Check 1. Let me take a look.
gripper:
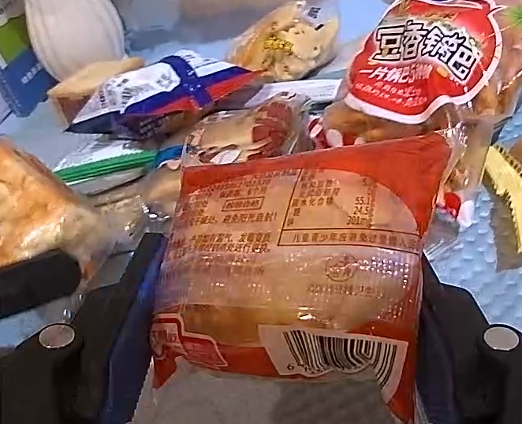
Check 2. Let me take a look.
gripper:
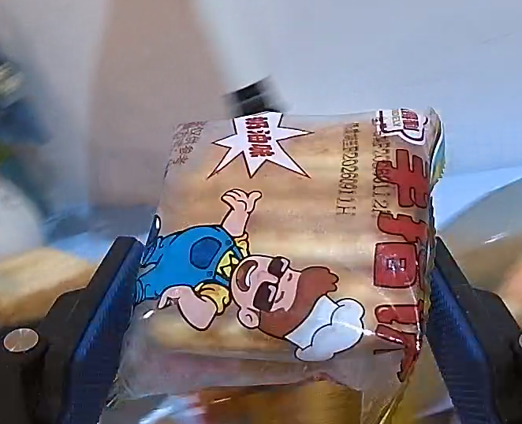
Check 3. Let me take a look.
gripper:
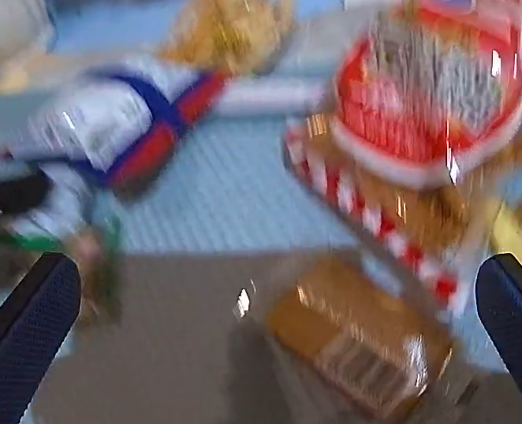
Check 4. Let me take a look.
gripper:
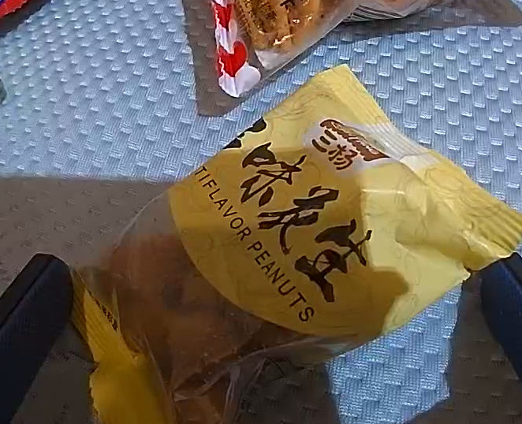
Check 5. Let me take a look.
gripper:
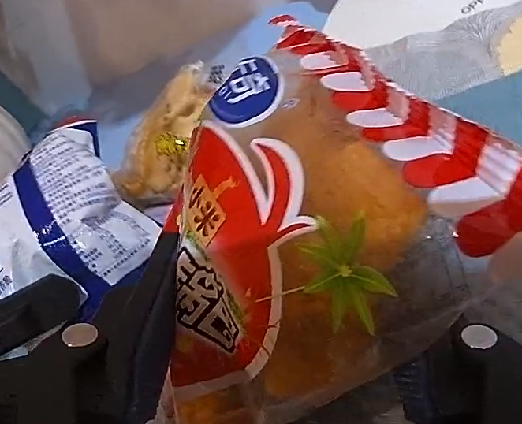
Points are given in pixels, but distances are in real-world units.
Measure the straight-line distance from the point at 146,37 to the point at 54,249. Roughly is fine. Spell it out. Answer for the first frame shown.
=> Forty-two centimetres.
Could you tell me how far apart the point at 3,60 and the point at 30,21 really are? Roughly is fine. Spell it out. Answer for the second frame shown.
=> Nine centimetres.
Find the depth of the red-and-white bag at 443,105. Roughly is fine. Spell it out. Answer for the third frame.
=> Fourteen centimetres.
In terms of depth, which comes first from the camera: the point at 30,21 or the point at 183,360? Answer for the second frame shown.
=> The point at 183,360.
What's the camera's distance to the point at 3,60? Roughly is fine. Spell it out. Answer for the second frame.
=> Fifty-two centimetres.
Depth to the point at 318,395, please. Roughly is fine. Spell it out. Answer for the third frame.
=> Sixteen centimetres.
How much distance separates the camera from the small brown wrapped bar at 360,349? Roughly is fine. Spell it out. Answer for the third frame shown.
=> Sixteen centimetres.
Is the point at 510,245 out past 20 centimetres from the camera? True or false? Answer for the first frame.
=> False.
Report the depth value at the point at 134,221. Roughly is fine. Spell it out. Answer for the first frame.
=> Twenty-three centimetres.
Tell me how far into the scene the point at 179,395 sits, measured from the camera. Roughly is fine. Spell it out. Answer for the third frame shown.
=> Eighteen centimetres.
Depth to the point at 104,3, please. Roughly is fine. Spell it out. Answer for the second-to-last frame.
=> Seventeen centimetres.
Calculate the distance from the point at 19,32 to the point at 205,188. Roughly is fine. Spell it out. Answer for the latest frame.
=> Forty centimetres.
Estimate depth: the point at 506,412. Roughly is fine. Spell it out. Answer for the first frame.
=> Six centimetres.
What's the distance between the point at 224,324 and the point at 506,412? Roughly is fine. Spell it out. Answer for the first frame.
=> Five centimetres.
